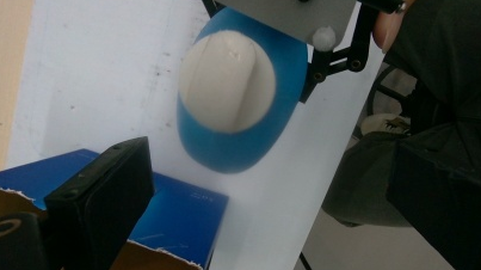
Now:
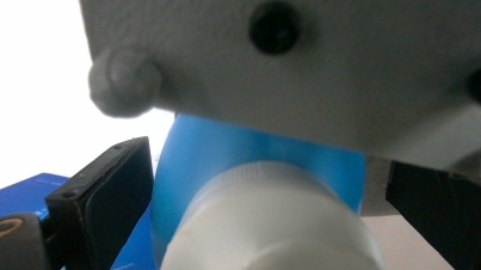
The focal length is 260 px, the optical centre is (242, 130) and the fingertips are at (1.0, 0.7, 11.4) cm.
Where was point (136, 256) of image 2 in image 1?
[163, 229]
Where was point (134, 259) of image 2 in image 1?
[162, 230]
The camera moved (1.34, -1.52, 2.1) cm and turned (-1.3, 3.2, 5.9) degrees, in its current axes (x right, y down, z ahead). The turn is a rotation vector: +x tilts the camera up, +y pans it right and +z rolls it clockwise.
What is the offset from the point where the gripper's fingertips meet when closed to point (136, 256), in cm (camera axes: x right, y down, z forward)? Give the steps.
Same point in image 1: (163, 229)
Lens distortion: small
Without the rotation = (163, 229) rotated by (1.3, -3.2, -5.9) degrees = (158, 232)
Shift in y = 232 − 256 = -24 px
Pixels from centre = 232 − 130 = 102 px
Depth = (focal length × move down − pixels from centre × move ahead) / shift = (260 × (-1.52) − 102 × 2.1) / (-24) = (-395.2 − 214.2) / (-24) = -609.4 / (-24) = 25.4 cm
Right of the camera ≈ -10.5 cm
Down from the camera ≈ 12.4 cm
From the fingertips = (right, down, depth) − fingertips = (-10.5, 12.4, 25.4) − (1.0, 0.7, 11.4) = (-11.5, 11.7, 14.0) cm
Between the fingers? no
